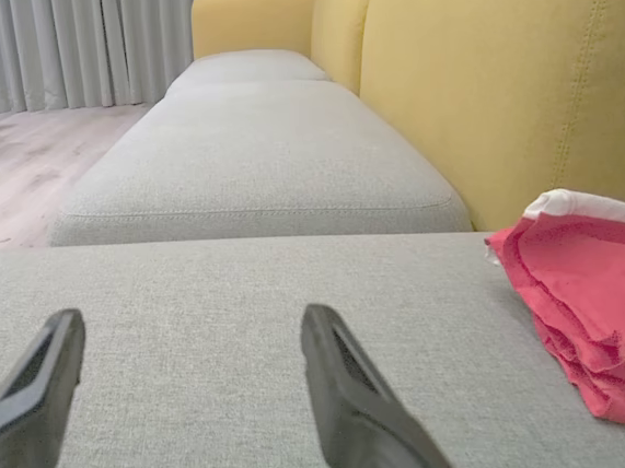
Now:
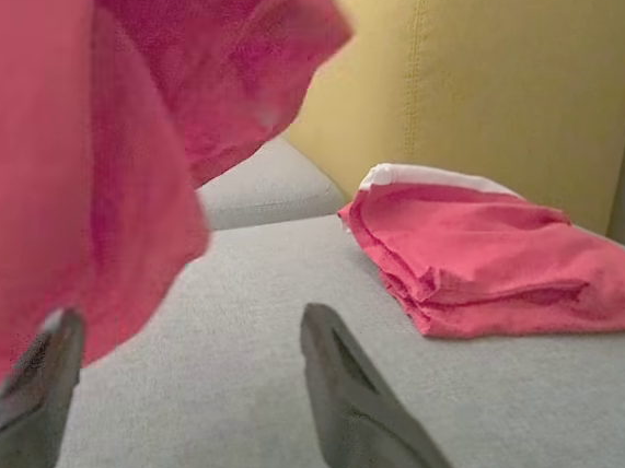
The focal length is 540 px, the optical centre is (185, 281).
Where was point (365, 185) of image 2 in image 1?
[531, 212]
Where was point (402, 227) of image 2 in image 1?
[572, 271]
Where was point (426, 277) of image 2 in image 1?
[607, 342]
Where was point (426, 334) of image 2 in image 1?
[598, 415]
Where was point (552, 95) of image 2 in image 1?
out of view
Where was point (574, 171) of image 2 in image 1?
out of view
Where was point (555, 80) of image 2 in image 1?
out of view
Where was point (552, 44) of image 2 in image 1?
out of view
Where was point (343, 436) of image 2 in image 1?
on the gripper
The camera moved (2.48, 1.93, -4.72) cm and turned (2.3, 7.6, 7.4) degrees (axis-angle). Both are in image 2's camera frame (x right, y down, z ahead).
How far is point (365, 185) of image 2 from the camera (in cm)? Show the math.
Same point in image 1: (531, 212)
Lens distortion: small
Without the rotation = (531, 212) rotated by (-2.3, -7.6, -7.4) degrees = (427, 202)
Disparity in x = 427 − 365 = 62 px
Pixels from centre = 427 − 185 = 242 px
Depth = (focal length × move right − pixels from centre × move ahead) ÷ disparity = (540 × 2.48 − 242 × (-4.72)) ÷ 62 = (1339.2 − (-1142.24)) ÷ 62 = 2481.44 ÷ 62 = 40.0 cm
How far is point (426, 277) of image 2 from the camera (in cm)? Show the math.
Same point in image 1: (607, 342)
Lens distortion: too large to triangulate
Depth ≈ 33.3 cm
